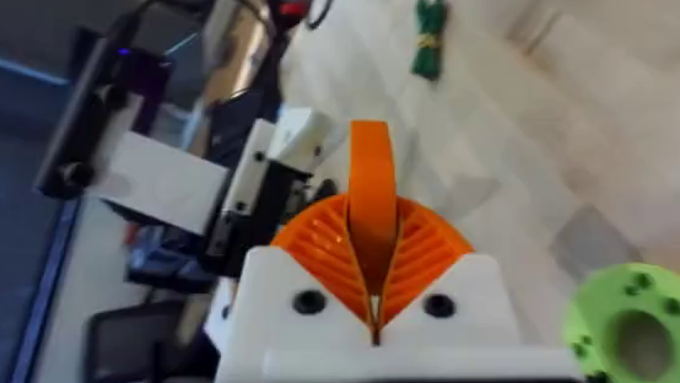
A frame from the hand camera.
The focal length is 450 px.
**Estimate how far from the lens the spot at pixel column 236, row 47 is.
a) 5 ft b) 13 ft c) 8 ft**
a

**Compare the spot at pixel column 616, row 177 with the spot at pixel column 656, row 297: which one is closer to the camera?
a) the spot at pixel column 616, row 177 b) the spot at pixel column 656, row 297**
b

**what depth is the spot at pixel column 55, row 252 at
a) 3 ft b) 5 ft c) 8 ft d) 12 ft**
c

